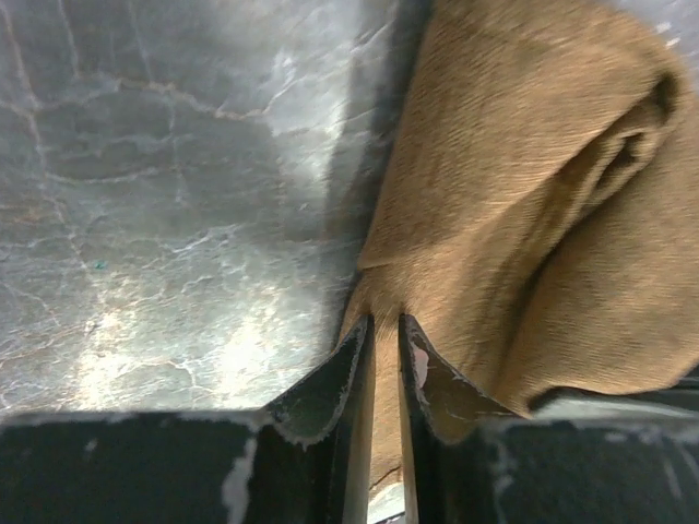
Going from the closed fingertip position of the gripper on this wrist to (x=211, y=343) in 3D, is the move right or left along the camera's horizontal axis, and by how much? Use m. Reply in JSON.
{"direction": "left", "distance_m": 0.051}

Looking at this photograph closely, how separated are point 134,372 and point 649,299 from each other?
5.80 inches

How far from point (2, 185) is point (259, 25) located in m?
0.054

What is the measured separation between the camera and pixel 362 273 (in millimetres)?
152

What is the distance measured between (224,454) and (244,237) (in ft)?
0.301

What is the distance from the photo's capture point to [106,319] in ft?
0.388

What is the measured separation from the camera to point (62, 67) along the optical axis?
80 millimetres

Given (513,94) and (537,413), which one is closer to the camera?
(513,94)

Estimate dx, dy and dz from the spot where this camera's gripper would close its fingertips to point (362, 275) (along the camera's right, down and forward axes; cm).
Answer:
(-0.7, -1.5, 0.5)

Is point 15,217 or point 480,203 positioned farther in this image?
point 480,203

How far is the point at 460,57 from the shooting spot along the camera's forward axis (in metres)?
0.100

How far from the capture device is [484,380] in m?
0.182

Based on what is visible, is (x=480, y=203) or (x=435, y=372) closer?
(x=435, y=372)

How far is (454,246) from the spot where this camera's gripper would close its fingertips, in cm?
3.6

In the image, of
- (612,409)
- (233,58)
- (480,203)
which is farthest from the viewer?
(612,409)

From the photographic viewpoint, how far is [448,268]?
5.33 inches

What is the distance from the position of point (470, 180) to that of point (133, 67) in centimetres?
7.4

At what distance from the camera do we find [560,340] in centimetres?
14.4

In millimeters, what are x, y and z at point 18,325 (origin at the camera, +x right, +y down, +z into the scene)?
(-72, 14, 109)

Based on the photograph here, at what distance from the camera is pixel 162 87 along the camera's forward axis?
0.291 feet

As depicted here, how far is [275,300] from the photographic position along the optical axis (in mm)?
141

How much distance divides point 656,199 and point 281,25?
0.347 ft

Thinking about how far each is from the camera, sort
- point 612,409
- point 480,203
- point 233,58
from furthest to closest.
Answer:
point 612,409 → point 480,203 → point 233,58

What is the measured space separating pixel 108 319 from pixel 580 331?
0.132 m

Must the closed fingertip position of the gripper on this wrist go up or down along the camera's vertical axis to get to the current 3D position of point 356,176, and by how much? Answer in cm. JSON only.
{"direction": "up", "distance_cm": 4.1}

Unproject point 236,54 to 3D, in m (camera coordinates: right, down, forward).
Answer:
(-0.021, -0.039, 0.090)

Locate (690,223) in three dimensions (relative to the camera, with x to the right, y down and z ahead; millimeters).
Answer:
(93, -11, 120)
